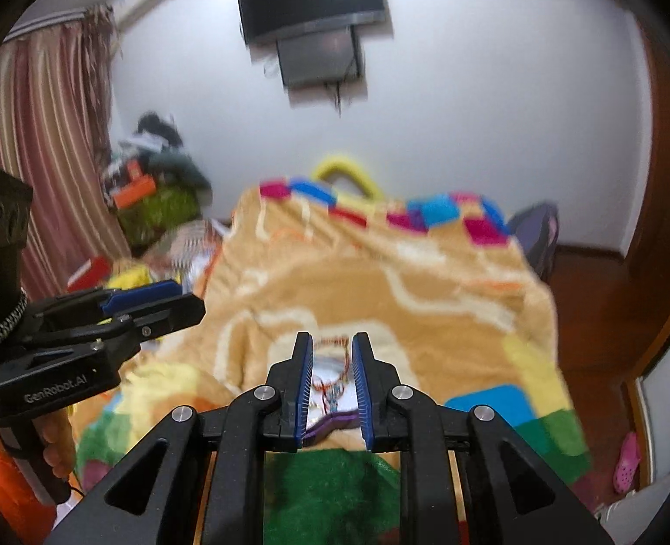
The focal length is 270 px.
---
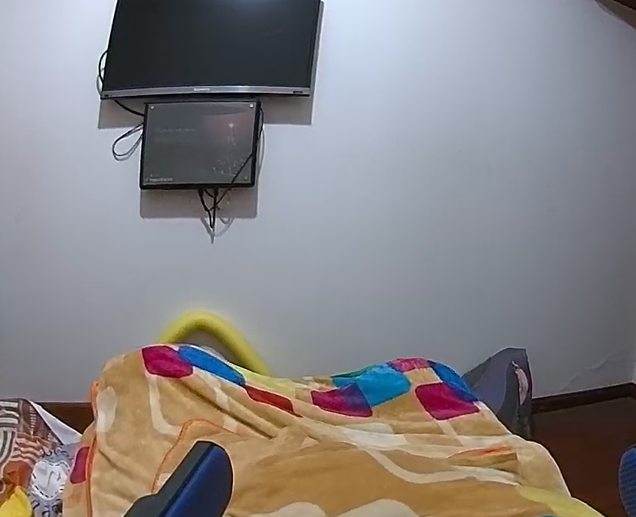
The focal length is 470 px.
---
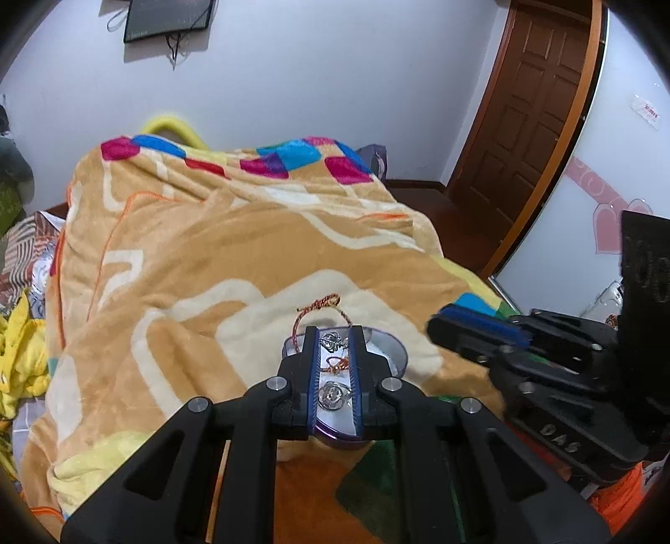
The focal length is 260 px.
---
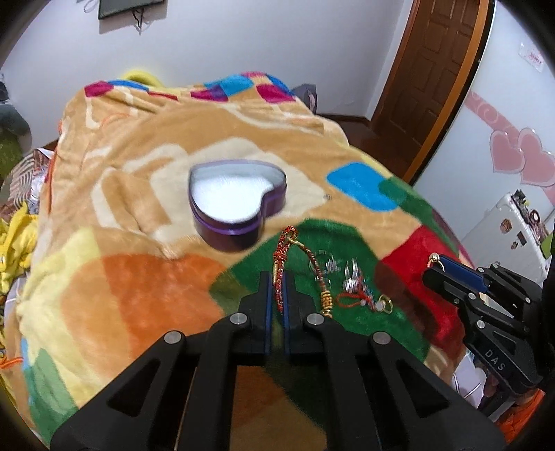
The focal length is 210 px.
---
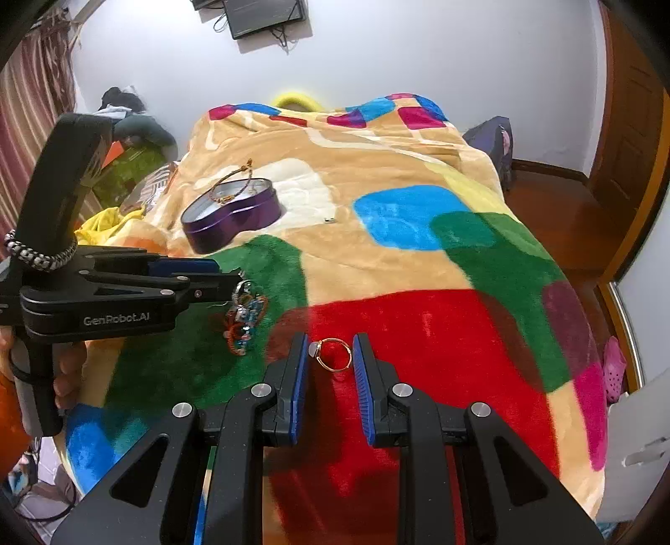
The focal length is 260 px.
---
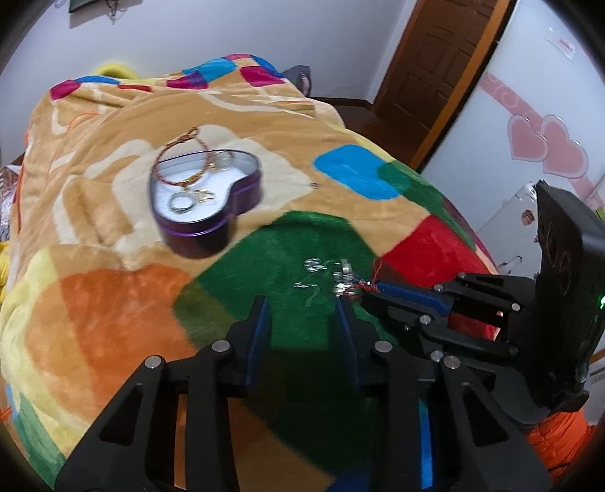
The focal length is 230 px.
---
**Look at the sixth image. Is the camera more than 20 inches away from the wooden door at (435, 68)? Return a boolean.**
true

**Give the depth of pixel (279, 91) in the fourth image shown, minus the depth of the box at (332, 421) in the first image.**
15.5 inches

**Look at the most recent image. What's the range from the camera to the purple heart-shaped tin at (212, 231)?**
5.7 inches

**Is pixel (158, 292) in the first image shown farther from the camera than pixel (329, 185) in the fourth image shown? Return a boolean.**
false

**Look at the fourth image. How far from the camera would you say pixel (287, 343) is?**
2.8 inches

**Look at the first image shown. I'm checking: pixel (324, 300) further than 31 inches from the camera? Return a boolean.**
false

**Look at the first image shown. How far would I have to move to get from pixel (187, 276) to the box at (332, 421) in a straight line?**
26.8 inches

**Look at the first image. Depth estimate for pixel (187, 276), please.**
28.6 inches

